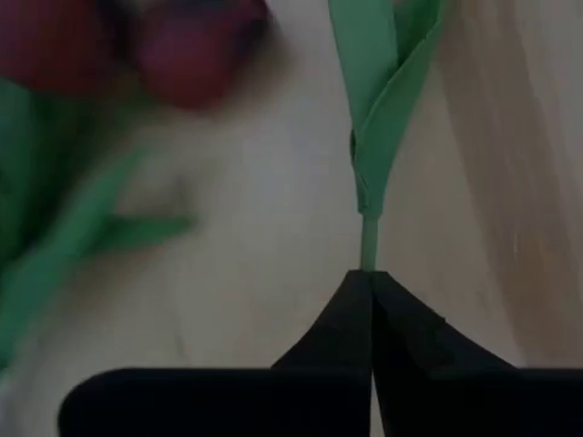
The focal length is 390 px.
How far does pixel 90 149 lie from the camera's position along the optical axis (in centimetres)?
15.5

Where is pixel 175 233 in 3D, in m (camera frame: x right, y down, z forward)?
(-0.042, 0.006, 0.150)

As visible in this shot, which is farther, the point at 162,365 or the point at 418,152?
the point at 162,365

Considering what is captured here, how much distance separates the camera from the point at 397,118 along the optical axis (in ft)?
0.408

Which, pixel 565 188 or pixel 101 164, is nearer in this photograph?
pixel 565 188

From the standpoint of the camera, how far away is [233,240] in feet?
0.480

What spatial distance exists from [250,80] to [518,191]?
99mm

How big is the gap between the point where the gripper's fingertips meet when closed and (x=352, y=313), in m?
0.032

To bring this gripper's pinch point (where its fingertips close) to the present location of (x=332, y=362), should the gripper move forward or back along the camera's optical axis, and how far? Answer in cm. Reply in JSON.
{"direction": "back", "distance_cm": 4.9}

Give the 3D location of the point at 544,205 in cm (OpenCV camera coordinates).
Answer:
(8.3, -0.4, 12.0)

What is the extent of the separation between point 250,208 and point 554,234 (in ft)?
0.339

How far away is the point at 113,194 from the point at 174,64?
4.7 cm

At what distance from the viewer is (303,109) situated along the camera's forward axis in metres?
0.138

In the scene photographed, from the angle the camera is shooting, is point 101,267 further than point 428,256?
Yes

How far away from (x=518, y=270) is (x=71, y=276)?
0.544 ft

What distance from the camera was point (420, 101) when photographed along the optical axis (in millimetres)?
128

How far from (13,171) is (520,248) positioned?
16.7 centimetres

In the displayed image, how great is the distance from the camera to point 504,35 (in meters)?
0.121

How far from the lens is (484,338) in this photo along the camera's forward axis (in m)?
0.126

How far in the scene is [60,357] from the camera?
166 millimetres

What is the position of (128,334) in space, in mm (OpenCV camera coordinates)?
(-62, 45, 158)

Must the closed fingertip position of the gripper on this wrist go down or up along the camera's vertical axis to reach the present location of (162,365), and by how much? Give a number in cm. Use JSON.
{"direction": "down", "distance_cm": 3.8}

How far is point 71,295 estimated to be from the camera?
164 millimetres

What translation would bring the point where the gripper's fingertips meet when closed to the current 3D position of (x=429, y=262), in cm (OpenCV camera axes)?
(2.5, -0.4, 2.2)

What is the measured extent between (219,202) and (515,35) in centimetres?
11.5
